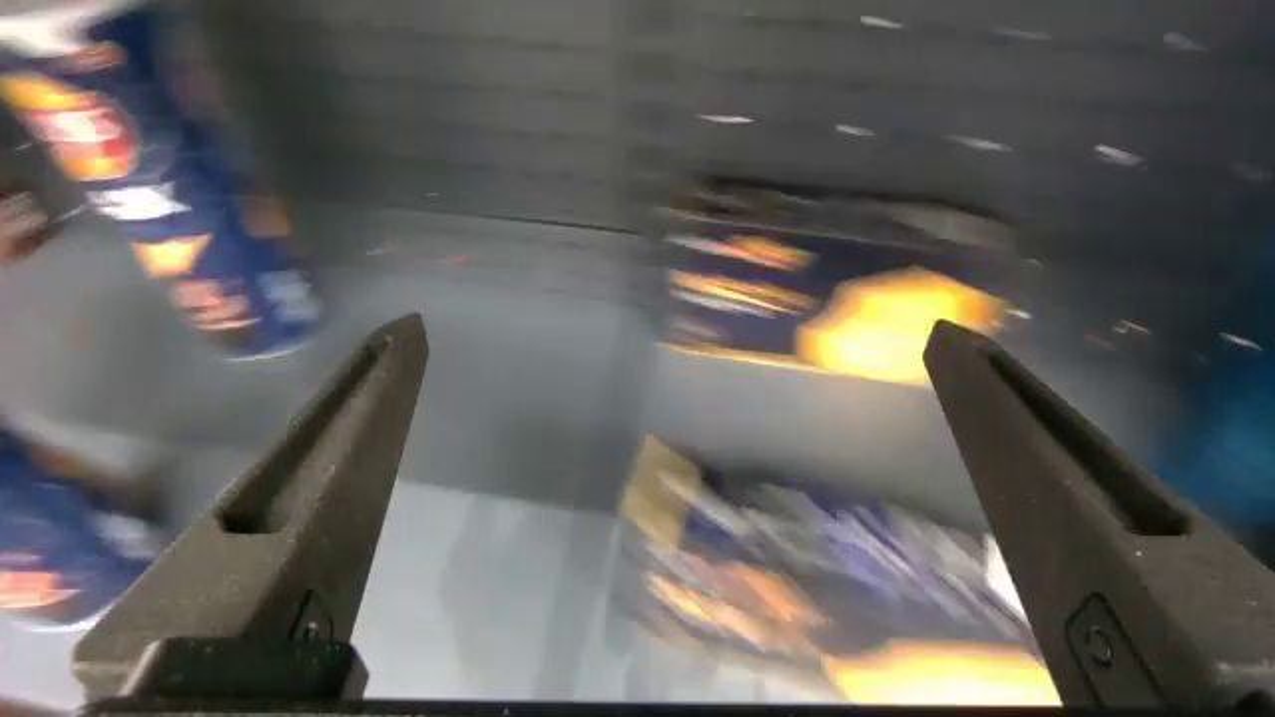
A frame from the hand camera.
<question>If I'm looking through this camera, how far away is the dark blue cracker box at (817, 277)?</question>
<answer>About 15.0 inches from the camera.</answer>
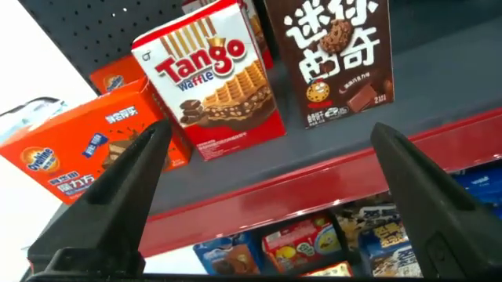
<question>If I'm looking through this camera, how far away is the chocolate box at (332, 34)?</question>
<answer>About 8.1 inches from the camera.</answer>
